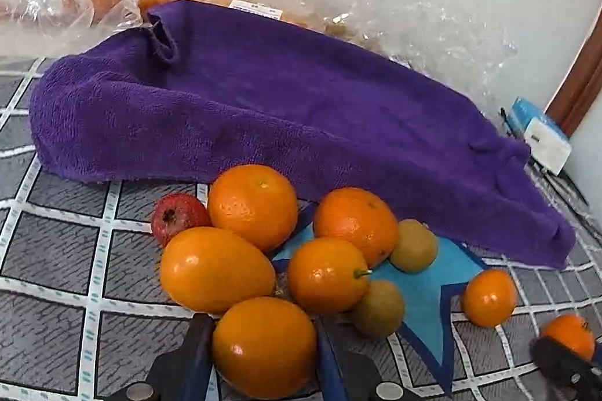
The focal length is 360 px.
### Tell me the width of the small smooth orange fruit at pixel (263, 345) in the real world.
0.031 meters.

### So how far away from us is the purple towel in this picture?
0.136 meters.

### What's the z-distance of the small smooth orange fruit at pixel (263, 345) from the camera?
0.099 meters.

